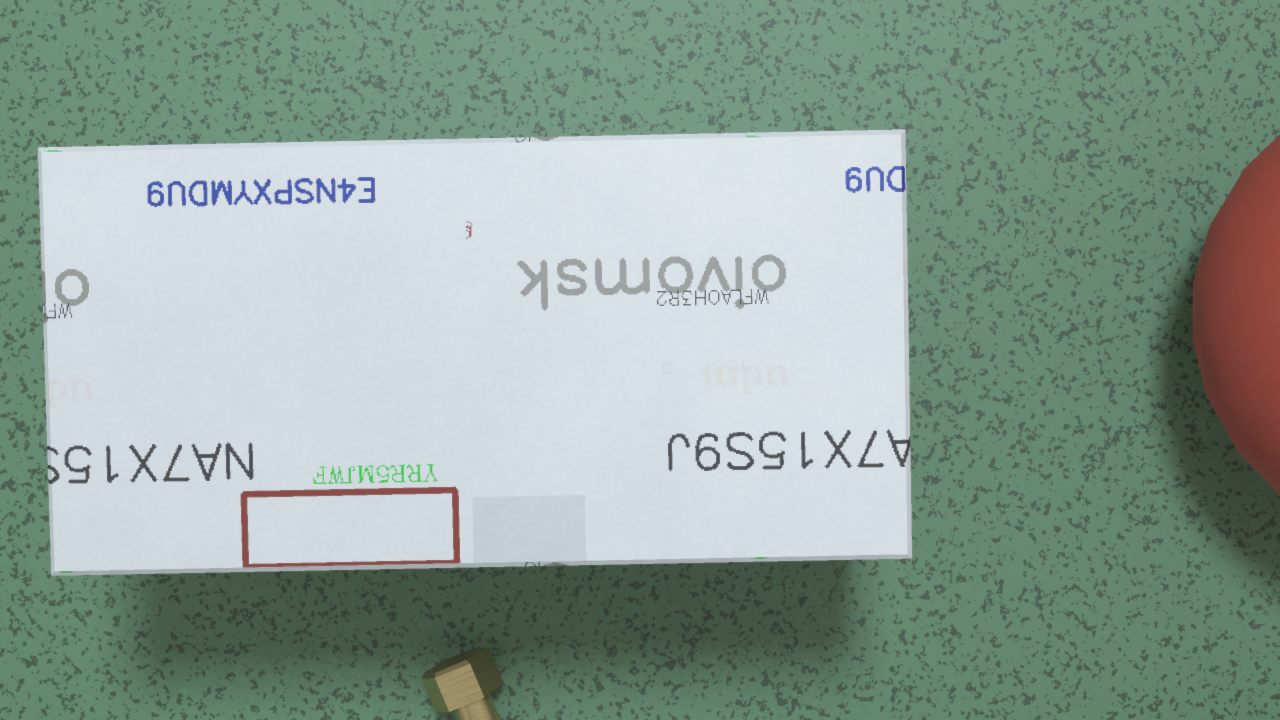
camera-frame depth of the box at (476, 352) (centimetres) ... 28.5
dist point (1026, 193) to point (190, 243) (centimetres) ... 16.4
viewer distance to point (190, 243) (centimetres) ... 28.5
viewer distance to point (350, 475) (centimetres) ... 28.6
